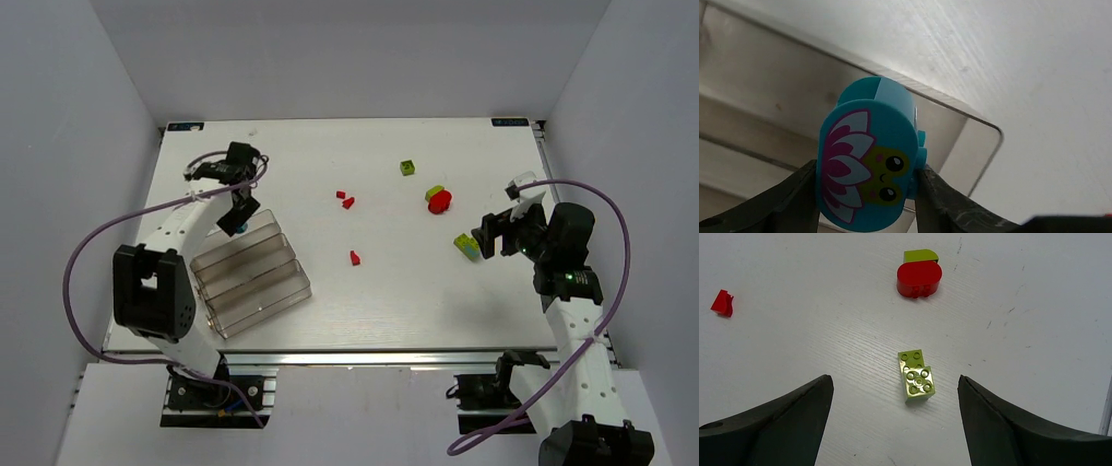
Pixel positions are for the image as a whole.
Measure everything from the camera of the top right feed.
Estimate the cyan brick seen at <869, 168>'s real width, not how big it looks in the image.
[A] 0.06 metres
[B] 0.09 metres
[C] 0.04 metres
[C] 0.04 metres
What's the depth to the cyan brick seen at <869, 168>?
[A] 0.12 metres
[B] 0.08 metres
[A] 0.12 metres
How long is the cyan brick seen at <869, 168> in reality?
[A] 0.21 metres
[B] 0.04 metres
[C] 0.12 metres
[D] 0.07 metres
[D] 0.07 metres
